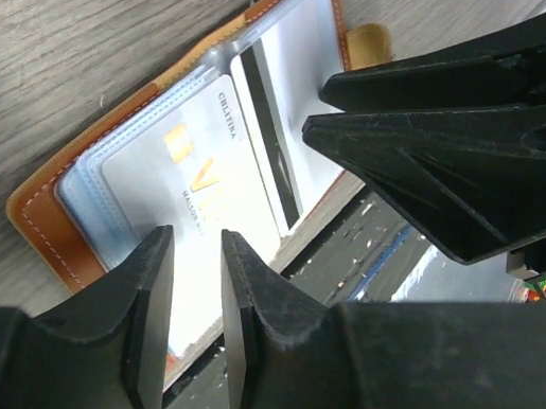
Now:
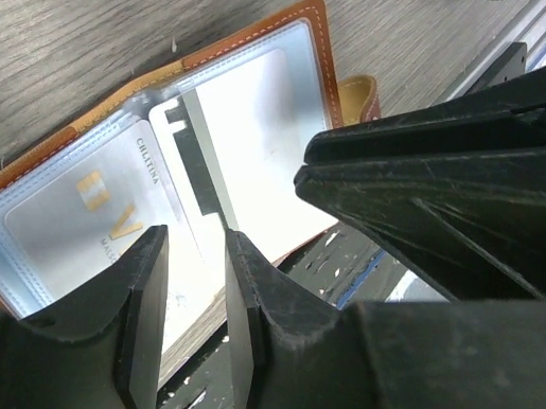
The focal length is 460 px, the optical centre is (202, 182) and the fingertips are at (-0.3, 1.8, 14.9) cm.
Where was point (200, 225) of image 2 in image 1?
[269, 177]
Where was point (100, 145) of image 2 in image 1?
[187, 98]
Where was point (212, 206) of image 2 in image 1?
[278, 159]
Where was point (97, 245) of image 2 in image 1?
[179, 196]
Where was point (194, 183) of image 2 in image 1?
[265, 139]
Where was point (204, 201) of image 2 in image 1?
[272, 156]
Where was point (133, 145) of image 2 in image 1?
[215, 100]
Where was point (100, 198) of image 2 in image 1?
[184, 151]
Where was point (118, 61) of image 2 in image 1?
[205, 12]
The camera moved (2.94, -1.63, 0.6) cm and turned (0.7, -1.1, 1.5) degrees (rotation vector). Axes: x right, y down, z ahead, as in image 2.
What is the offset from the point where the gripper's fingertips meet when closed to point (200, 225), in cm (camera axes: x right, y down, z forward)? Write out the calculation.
Same point in image 1: (269, 177)
Lens distortion: small
With the camera's turn undone = (269, 177) rotated by (-0.7, 1.1, -1.5) degrees = (278, 181)
Shift in x = 278 - 200 = 78 px
Pixels from centre = 278 - 202 = 76 px
Depth = (focal length · move right - pixels from centre · move ahead) / shift = (460 · 2.94 - 76 · 0.6) / 78 = (1352.4 - 45.6) / 78 = 1306.8 / 78 = 16.8 cm
Right of the camera = (x - centre x) · depth / focal length = (200 - 202) · 16.8 / 460 = -0.1 cm
Down from the camera = (y - centre y) · depth / focal length = (225 - 182) · 16.8 / 460 = 1.6 cm
From the fingertips = (right, down, depth) - fingertips = (-0.1, 1.6, 16.8) - (-0.3, 1.8, 14.9) = (0.2, -0.2, 1.9) cm
Would closing now pinch that exact spot? maybe
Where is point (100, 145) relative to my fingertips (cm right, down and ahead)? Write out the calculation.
Same point in image 1: (187, 98)
Lens distortion: small
With the camera's turn undone = (187, 98) rotated by (-0.7, 1.1, -1.5) degrees = (194, 104)
Shift in x = 194 - 100 = 94 px
Pixels from centre = 194 - 202 = -8 px
Depth = (focal length · move right - pixels from centre · move ahead) / shift = (460 · 2.94 - (-8) · 0.6) / 94 = (1352.4 - (-4.8)) / 94 = 1357.2 / 94 = 14.4 cm
Right of the camera = (x - centre x) · depth / focal length = (100 - 202) · 14.4 / 460 = -3.2 cm
Down from the camera = (y - centre y) · depth / focal length = (145 - 182) · 14.4 / 460 = -1.2 cm
From the fingertips = (right, down, depth) - fingertips = (-3.2, -1.2, 14.4) - (-0.3, 1.8, 14.9) = (-2.9, -3.0, -0.5) cm
Would closing now pinch that exact spot? no
